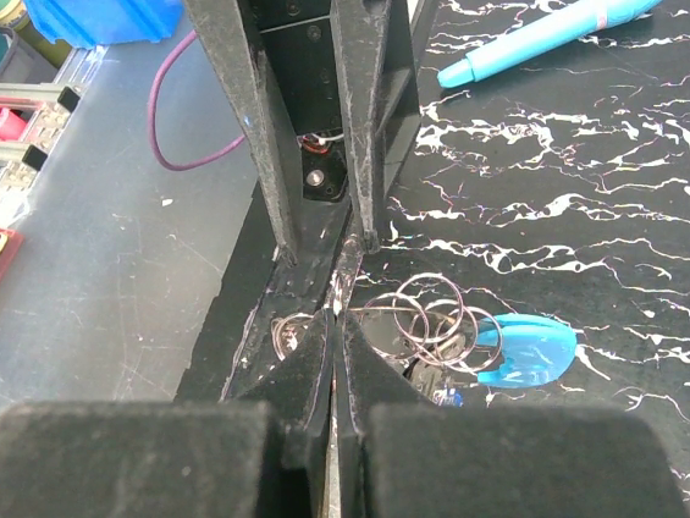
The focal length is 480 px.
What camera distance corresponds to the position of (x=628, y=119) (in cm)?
46.4

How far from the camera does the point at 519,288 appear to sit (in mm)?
432

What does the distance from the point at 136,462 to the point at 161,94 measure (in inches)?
29.51

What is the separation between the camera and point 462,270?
1.491 feet

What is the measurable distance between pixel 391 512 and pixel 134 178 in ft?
2.230

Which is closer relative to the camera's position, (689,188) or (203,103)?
(689,188)

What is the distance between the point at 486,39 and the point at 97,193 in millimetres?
538

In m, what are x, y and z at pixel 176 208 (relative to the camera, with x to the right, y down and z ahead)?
(-0.210, -0.063, 0.593)

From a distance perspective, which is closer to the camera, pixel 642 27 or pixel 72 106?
pixel 642 27

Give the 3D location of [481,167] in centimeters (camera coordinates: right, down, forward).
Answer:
(14.0, -9.3, 49.1)

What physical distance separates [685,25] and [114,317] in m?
0.693

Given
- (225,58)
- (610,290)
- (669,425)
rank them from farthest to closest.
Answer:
(610,290) → (669,425) → (225,58)

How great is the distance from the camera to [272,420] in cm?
3.9

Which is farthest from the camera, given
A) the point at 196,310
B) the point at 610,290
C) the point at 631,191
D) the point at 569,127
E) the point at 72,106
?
the point at 72,106

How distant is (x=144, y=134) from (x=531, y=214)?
0.522 meters

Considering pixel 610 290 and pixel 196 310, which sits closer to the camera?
pixel 610 290

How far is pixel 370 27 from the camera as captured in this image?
0.150 m

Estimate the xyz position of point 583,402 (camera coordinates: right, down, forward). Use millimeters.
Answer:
(191, 115, 382)

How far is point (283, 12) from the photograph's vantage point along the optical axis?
6.39 inches

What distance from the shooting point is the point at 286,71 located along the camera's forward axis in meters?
0.167

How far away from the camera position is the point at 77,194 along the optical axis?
66.1 cm

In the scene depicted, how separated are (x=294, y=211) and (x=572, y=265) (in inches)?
13.40

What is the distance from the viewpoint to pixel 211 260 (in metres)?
0.545
